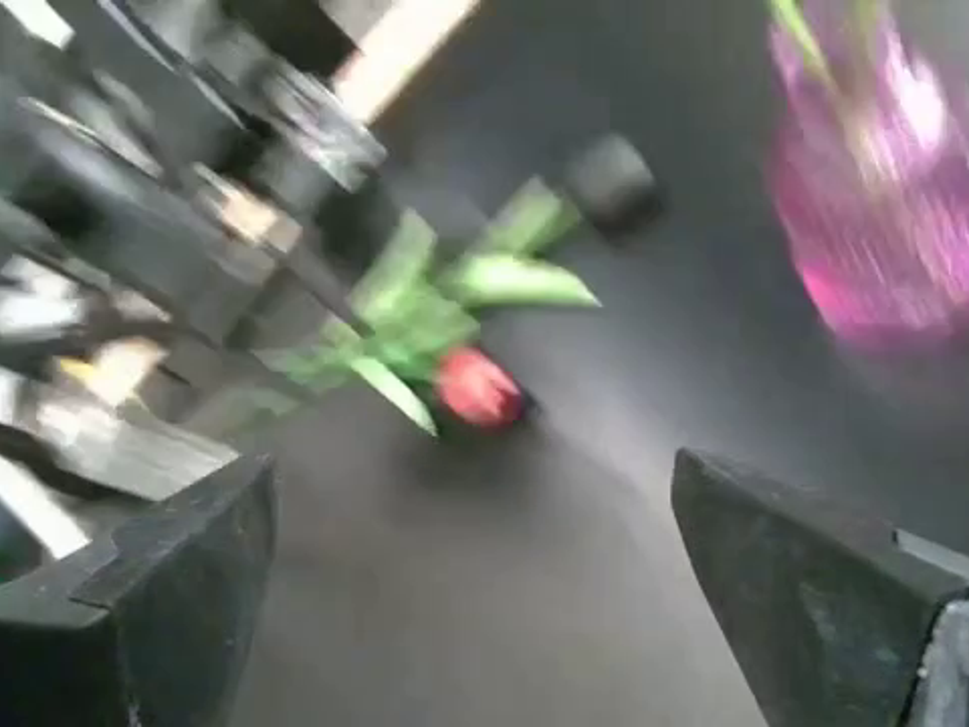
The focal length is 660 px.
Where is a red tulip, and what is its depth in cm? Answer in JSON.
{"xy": [477, 386], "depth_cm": 35.9}
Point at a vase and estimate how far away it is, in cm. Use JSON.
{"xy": [881, 190], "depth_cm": 21.0}
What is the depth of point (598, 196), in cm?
37.3
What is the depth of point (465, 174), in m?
0.51
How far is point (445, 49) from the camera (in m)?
0.61
